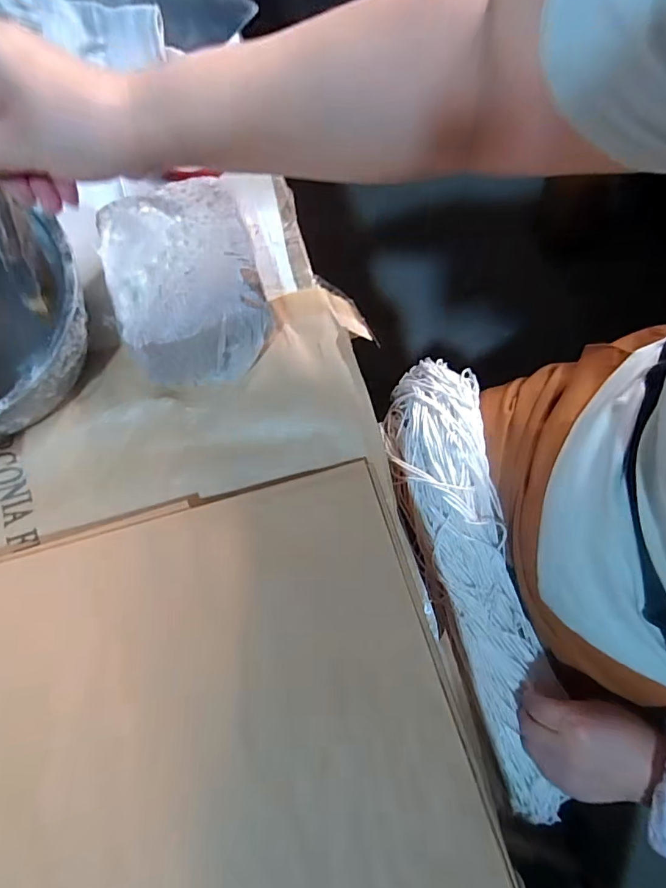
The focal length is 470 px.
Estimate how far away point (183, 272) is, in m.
0.362
